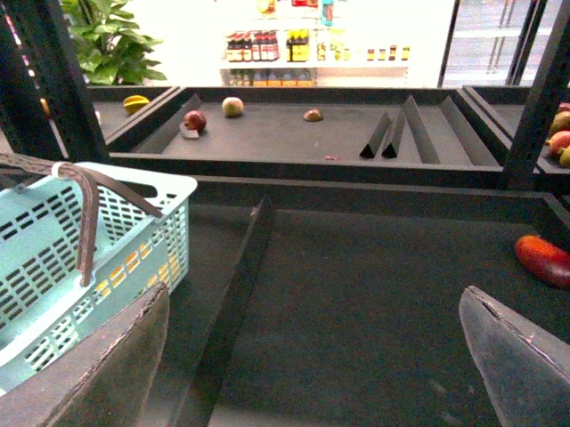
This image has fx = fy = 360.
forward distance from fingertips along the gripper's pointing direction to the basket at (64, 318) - 19.1 cm
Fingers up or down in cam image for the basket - Down
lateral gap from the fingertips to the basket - Left 24.1 cm
